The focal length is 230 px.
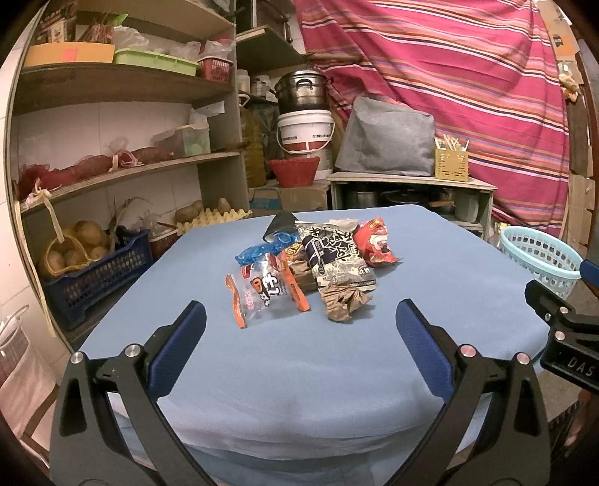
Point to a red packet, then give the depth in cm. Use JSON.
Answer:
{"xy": [374, 241], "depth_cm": 34.6}

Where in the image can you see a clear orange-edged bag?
(262, 294)

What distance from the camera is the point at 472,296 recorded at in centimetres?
24.3

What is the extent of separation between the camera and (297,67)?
115.8 centimetres

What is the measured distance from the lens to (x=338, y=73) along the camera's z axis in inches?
43.07

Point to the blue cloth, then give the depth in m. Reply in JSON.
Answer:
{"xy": [300, 366], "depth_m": 0.196}

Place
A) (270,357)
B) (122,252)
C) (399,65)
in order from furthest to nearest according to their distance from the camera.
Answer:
(399,65), (122,252), (270,357)

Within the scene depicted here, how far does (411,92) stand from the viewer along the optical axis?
3.190 ft

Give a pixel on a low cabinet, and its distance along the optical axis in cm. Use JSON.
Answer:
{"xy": [412, 191], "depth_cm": 99.4}

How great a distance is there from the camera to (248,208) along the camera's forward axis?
988 millimetres

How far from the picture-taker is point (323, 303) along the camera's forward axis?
286 mm

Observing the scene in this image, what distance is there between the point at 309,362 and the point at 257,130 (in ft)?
3.722

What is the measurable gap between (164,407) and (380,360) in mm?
212

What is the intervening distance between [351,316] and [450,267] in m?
0.201

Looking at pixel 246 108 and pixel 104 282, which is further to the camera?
pixel 246 108

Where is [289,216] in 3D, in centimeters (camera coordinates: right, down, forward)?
(-2.0, -4.7, 50.0)

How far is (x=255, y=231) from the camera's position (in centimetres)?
56.6

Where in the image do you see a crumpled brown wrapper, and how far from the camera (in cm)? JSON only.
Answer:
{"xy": [344, 301], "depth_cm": 23.5}

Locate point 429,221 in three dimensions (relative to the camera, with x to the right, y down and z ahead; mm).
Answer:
(335, -45, 527)

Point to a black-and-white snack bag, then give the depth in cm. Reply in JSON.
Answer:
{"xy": [339, 258], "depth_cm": 30.5}

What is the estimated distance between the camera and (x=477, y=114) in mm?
861

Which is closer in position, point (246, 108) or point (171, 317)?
point (171, 317)

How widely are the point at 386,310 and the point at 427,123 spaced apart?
0.925 metres
